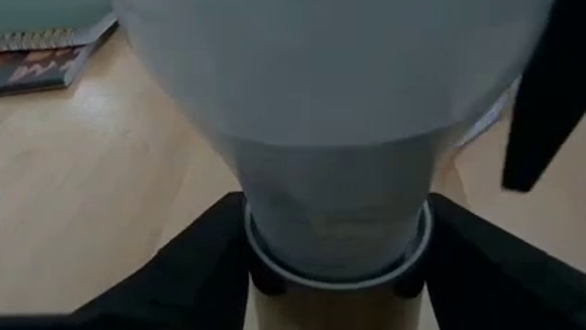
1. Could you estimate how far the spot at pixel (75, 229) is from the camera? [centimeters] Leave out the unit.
21.3
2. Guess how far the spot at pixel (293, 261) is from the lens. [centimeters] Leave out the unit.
8.5
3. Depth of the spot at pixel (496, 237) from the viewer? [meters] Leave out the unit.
0.081
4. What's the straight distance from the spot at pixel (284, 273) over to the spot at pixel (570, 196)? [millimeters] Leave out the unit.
170
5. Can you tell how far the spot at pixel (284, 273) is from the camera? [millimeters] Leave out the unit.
86
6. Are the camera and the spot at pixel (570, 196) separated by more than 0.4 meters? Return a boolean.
false
